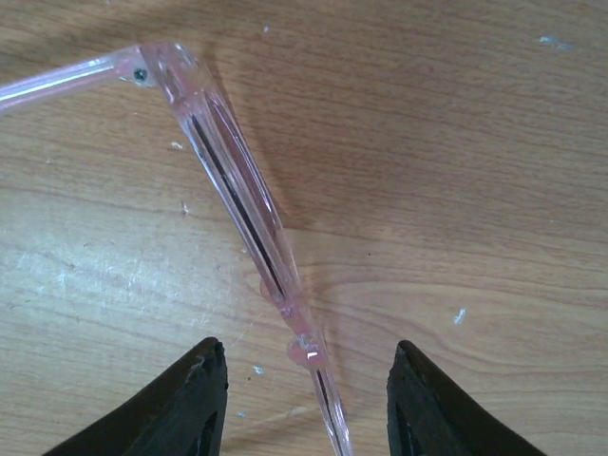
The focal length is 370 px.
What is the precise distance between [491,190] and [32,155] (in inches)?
5.29

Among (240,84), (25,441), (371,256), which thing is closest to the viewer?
(240,84)

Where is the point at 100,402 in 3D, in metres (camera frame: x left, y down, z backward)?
(0.076, 0.066, -0.137)

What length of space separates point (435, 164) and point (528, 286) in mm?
59

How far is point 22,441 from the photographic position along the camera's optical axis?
0.142m

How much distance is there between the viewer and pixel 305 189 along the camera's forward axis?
111mm

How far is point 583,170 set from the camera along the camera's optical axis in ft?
0.372

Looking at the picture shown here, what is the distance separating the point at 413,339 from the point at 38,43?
144 millimetres

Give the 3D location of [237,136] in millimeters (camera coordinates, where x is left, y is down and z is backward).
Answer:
(18, -25, -103)

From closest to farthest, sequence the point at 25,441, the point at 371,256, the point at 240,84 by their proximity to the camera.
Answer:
1. the point at 240,84
2. the point at 371,256
3. the point at 25,441

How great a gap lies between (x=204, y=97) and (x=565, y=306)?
0.141 metres

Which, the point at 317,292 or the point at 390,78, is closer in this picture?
the point at 390,78

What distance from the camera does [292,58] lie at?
97mm

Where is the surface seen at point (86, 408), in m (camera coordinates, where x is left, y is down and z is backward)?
(0.081, 0.069, -0.138)

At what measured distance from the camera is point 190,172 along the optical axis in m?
0.107

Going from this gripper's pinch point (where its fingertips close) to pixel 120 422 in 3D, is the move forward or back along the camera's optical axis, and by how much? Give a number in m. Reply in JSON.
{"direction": "back", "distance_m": 0.040}

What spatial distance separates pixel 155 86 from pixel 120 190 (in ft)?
0.104

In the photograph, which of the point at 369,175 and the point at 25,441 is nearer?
the point at 369,175

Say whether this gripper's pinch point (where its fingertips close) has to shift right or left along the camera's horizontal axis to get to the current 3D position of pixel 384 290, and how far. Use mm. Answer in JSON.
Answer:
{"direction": "right", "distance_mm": 26}

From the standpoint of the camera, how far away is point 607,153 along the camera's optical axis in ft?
0.366

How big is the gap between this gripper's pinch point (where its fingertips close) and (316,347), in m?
0.039

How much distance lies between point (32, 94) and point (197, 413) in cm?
9.1

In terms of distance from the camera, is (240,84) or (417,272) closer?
(240,84)

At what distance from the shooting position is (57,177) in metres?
0.105

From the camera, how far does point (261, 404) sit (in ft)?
0.466

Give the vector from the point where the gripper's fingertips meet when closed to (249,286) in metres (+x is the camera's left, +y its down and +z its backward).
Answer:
(0.019, -0.013, -0.026)

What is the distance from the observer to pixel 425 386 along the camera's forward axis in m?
0.068
